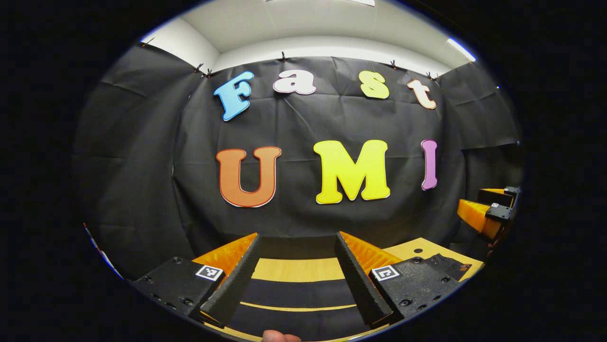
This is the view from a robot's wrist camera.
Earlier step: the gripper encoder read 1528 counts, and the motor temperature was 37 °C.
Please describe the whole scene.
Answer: A fisheye view shows colorful letters spelling "Fast UMI" on a black cloth backdrop. Two black and orange gripper jaws with square markers reach in from the bottom, over a light wooden surface with black on it. A fingertip shows at the bottom edge, and another black and orange device is partly visible on the right.
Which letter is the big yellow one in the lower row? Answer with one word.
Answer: M
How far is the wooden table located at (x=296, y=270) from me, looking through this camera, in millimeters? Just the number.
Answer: 513
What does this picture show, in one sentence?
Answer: It is a wide fisheye view from a gripper with orange and black jaws, facing a black cloth with colorful letters on it.
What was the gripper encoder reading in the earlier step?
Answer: 1528 counts
